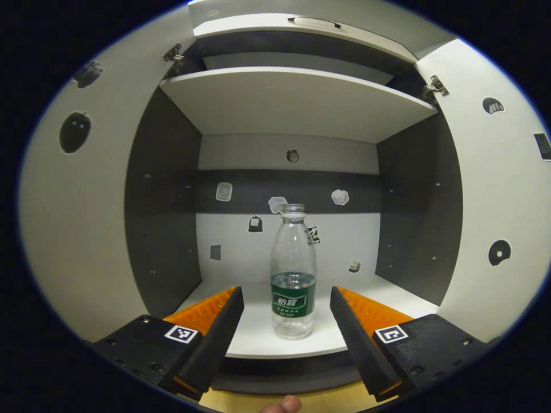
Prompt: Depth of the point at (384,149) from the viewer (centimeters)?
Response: 42.8

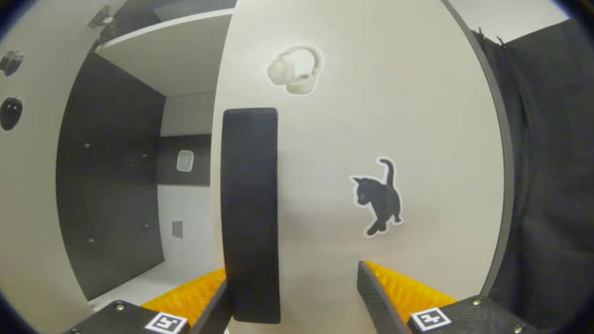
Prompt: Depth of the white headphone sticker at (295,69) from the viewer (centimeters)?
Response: 14.6

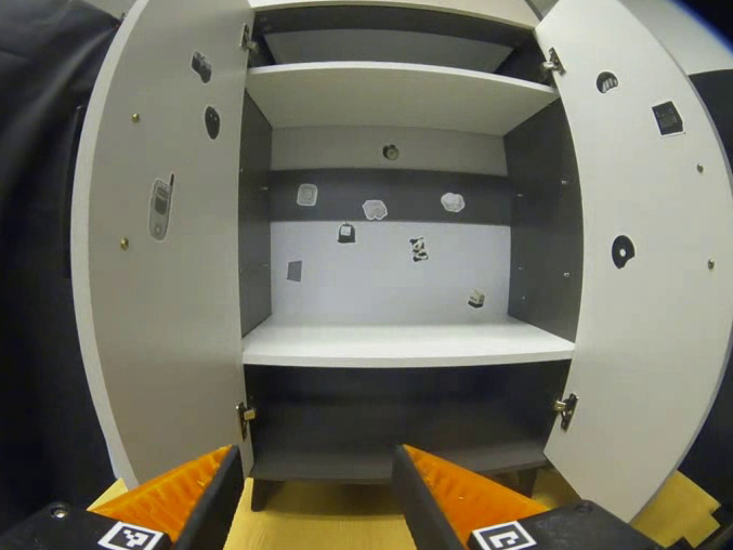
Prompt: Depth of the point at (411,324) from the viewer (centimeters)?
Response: 62.2

